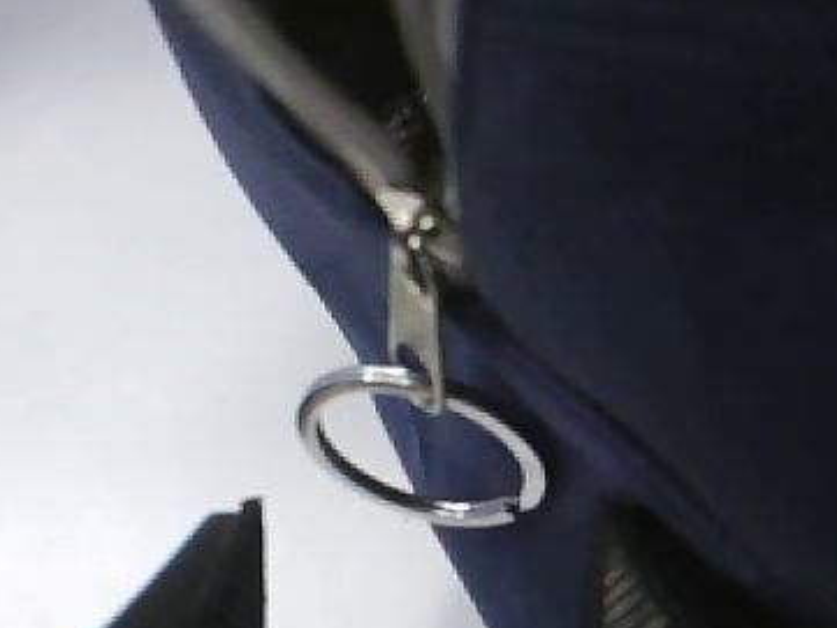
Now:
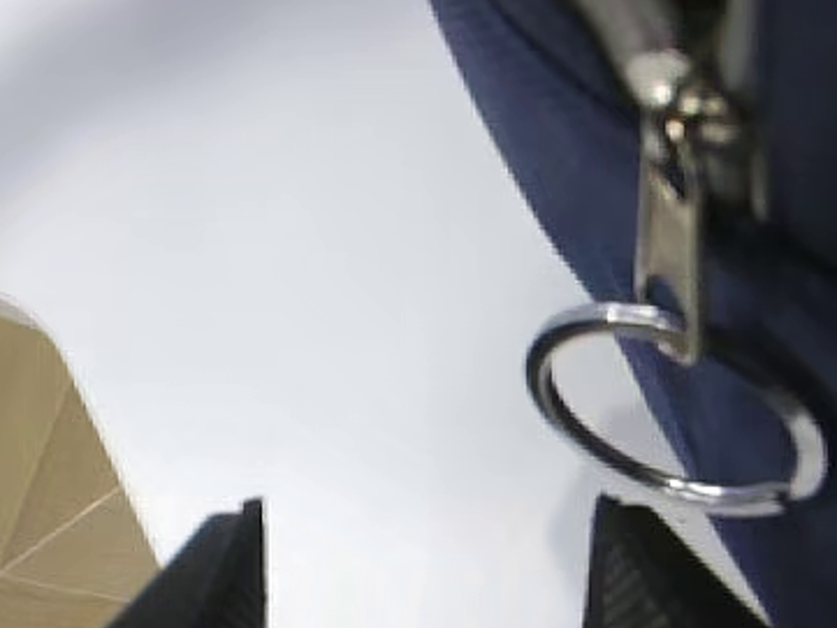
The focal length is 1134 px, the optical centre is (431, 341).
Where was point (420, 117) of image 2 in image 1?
[190, 158]
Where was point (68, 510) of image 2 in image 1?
out of view
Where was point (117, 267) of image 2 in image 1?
out of view
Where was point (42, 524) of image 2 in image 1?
out of view
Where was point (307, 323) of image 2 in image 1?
[78, 347]
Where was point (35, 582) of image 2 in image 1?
out of view
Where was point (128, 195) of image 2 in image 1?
out of view
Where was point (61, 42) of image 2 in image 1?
out of view
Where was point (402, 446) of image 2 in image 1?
[167, 461]
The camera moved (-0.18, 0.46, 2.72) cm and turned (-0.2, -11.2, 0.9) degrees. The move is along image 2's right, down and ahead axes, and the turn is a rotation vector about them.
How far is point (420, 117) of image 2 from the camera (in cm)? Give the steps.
Same point in image 1: (190, 158)
Lens distortion: small
Without the rotation = (190, 158) rotated by (0.2, 11.2, -0.9) degrees = (412, 160)
Parallax in y = 160 - 117 = 43 px
Pixels from centre = 160 - 341 = -181 px
Depth = (focal length * move down - pixels from centre * move ahead) / parallax = (1134 * 0.46 - (-181) * 2.72) / 43 = (521.64 - (-492.32)) / 43 = 1013.96 / 43 = 23.6 cm
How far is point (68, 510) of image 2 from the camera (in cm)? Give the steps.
Same point in image 1: out of view, so can't triangulate
Depth: about 112.7 cm
